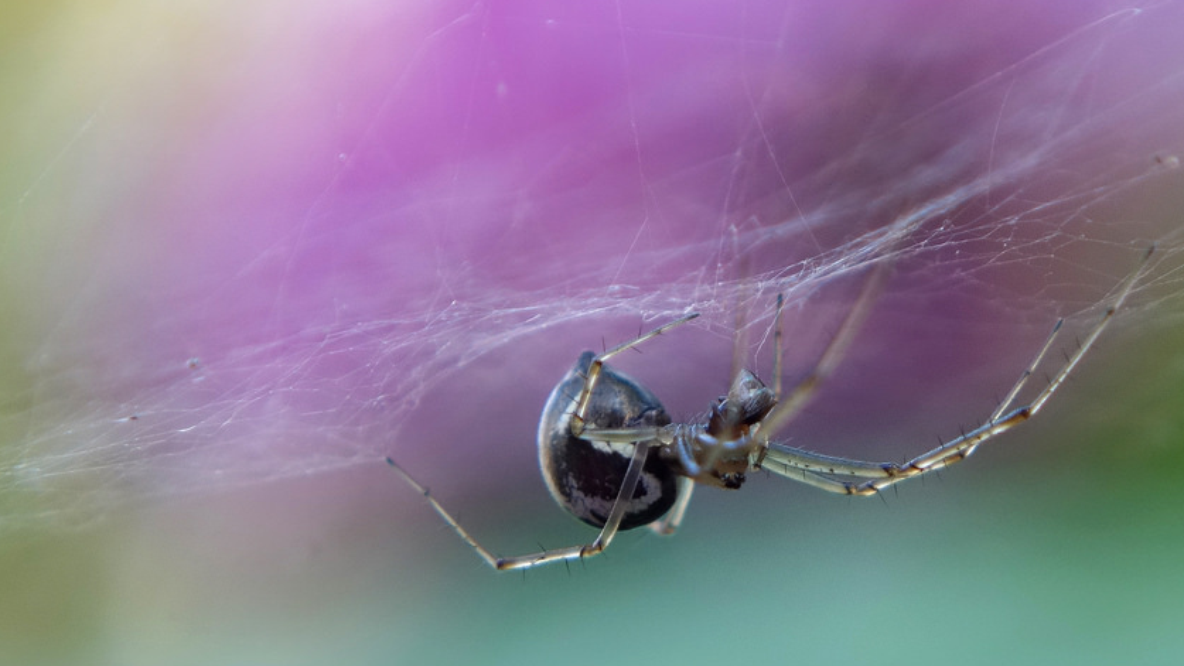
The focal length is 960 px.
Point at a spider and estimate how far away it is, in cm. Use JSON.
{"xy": [723, 443], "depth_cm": 2.4}
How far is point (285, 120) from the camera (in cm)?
2.2
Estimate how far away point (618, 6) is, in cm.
2.2
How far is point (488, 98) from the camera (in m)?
0.022
